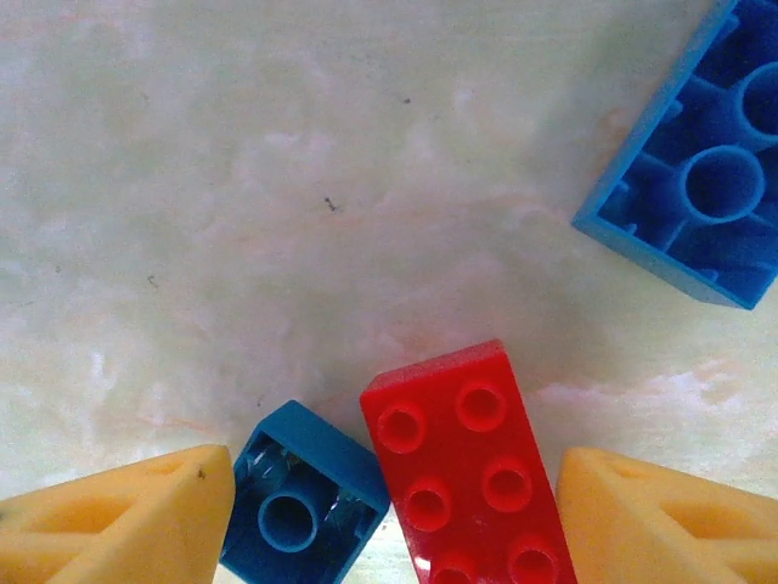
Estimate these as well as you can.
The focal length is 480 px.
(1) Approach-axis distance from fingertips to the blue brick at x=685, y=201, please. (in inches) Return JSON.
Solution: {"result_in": 0.5}
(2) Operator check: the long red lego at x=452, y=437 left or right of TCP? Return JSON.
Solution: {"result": "right"}
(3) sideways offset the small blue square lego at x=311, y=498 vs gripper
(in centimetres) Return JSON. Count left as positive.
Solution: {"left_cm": 1.7}
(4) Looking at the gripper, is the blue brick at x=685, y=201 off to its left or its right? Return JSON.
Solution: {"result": "right"}
